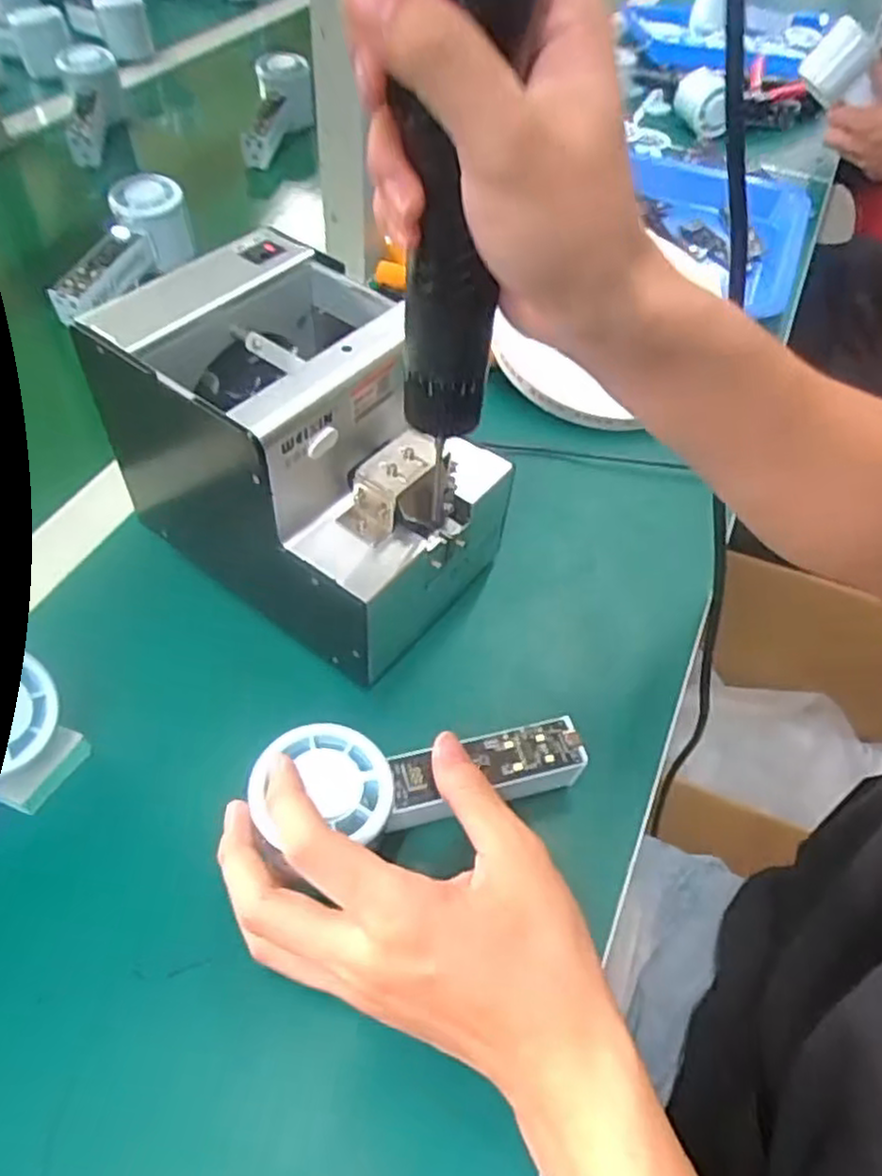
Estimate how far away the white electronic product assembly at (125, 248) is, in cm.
60.4
